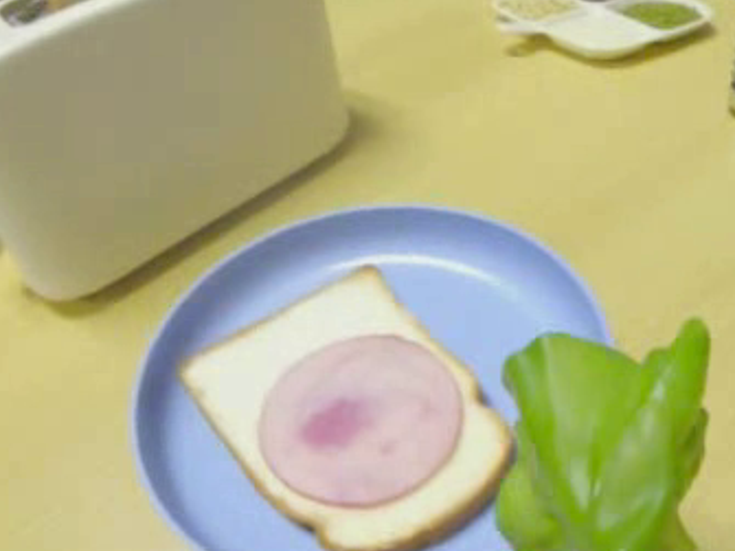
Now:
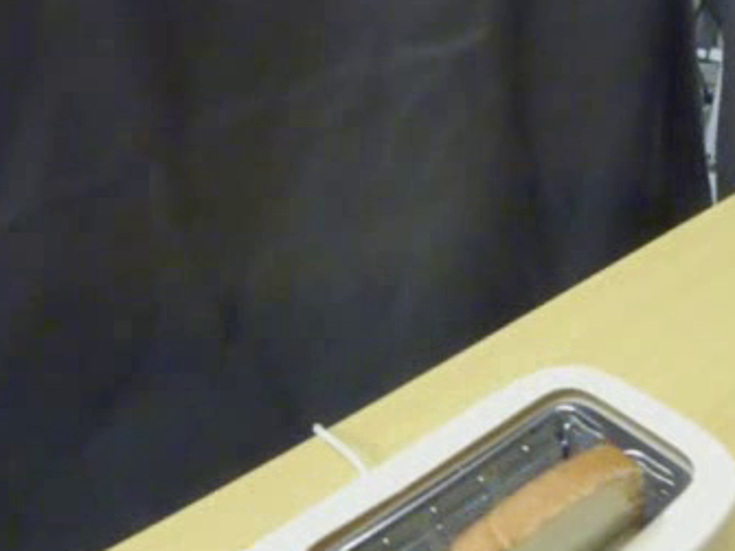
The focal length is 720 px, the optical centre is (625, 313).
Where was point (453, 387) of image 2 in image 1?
hidden
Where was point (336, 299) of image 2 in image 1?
hidden
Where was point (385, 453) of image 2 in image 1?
hidden
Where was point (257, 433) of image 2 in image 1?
hidden
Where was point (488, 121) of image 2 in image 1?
out of view
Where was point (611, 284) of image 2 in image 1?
out of view
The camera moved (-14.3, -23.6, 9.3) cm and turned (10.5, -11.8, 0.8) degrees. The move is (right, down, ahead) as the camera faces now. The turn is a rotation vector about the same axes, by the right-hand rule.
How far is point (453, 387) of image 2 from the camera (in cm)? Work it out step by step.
Same point in image 1: hidden, so can't triangulate
Depth ≈ 55.1 cm
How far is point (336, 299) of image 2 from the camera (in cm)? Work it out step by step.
Same point in image 1: hidden, so can't triangulate
Depth ≈ 64.9 cm
